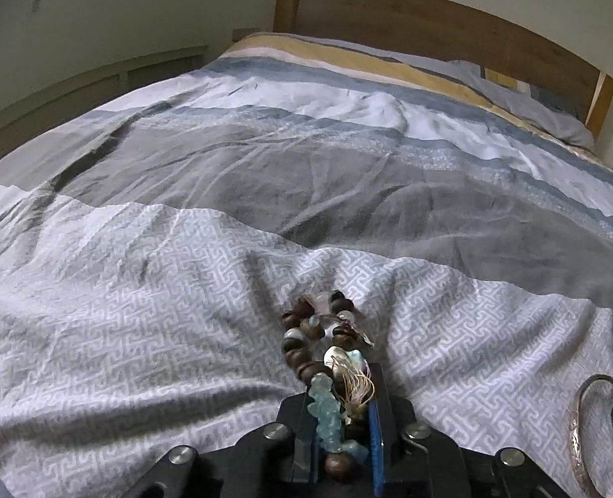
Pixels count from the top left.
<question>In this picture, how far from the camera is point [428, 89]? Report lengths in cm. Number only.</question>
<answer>89.9</answer>
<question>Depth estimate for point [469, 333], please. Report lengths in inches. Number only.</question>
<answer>4.8</answer>
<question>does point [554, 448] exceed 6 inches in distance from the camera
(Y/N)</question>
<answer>N.</answer>
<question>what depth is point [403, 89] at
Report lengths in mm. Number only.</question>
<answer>753</answer>
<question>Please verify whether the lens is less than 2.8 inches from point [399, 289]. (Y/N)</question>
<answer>N.</answer>
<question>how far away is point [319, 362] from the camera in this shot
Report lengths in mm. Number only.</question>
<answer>103</answer>
